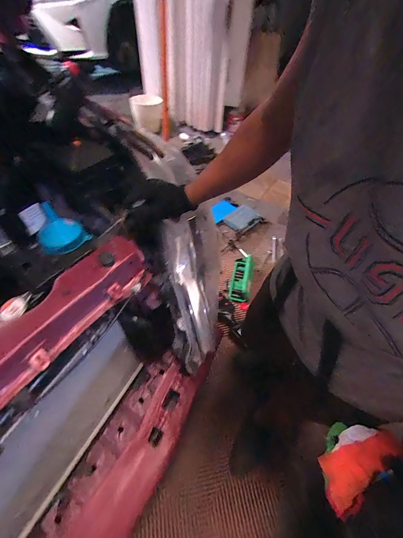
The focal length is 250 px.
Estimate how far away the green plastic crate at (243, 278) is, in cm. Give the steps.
Edges: (248, 255), (240, 303)
True span: about 28.8 cm
Apparent span = sqrt((248 - 240)^2 + (303 - 255)^2) = 49 px
Distance from the camera = focal length * true span / apparent span = 250 * 28.8 / 49 = 146.9 cm
